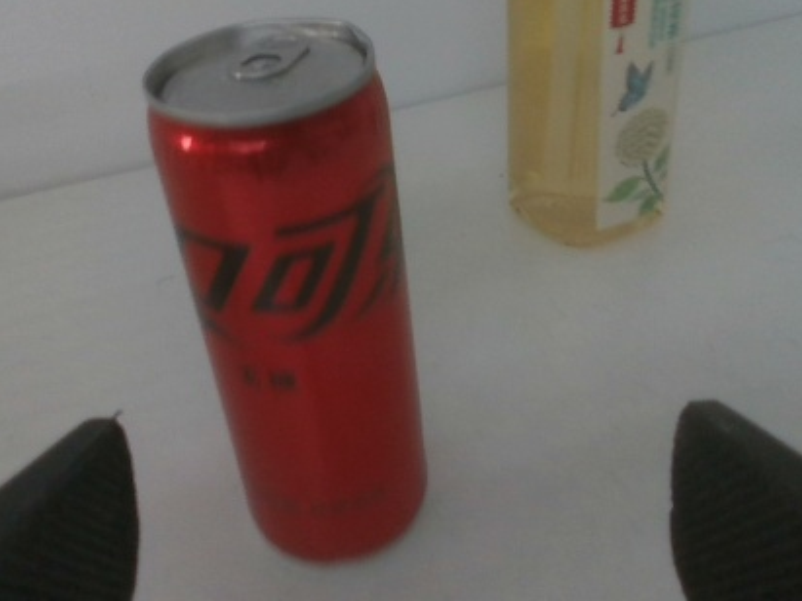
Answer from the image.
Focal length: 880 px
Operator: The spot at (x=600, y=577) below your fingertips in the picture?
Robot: yes
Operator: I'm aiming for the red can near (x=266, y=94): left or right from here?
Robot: left
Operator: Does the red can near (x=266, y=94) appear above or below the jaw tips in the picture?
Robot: above
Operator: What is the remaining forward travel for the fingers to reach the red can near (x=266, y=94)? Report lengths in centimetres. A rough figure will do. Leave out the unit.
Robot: 8
